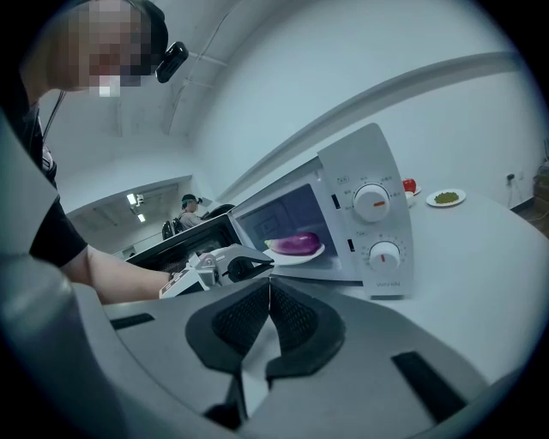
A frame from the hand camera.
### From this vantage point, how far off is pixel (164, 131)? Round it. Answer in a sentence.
The depth at pixel (164, 131) is 1.9 m.

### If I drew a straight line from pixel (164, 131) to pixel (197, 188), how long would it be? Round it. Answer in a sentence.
Taking depth into account, pixel (164, 131) and pixel (197, 188) are 1.5 m apart.

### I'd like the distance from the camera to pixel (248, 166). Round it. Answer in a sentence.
The distance from the camera to pixel (248, 166) comes out to 1.6 m.

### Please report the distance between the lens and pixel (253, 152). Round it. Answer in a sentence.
The image puts pixel (253, 152) at a depth of 1.5 m.

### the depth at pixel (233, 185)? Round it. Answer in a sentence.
The camera sees pixel (233, 185) at a depth of 2.0 m.

